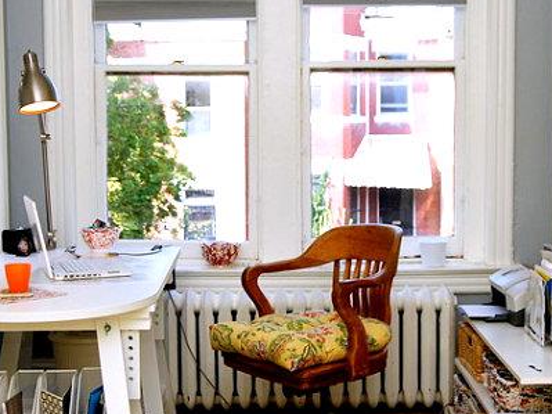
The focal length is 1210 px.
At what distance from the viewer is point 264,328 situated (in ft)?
13.5

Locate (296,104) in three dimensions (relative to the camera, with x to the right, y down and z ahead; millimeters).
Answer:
(84, -413, 4899)

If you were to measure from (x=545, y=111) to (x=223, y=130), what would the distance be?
1.31 meters

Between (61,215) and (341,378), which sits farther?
(61,215)

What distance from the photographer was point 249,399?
192 inches

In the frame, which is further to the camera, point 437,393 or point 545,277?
point 437,393

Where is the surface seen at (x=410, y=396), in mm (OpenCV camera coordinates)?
(535, 756, 4828)

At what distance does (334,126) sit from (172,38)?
0.76 m

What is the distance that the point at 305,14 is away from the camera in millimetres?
4929

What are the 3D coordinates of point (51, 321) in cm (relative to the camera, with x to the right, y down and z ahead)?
(-61, 31, 330)

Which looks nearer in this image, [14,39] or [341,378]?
[341,378]

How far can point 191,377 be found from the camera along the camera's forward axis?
15.8 ft

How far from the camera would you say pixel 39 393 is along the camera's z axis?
3.48 metres

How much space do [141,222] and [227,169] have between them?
1.37 feet

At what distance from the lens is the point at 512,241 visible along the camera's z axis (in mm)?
4886

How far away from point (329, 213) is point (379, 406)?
2.68 feet

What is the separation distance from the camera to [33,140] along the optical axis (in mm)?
4842

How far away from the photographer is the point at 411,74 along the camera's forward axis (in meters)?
5.00

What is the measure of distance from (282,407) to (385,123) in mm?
1233

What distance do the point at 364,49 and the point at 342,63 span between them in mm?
112

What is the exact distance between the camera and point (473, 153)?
4.94 m
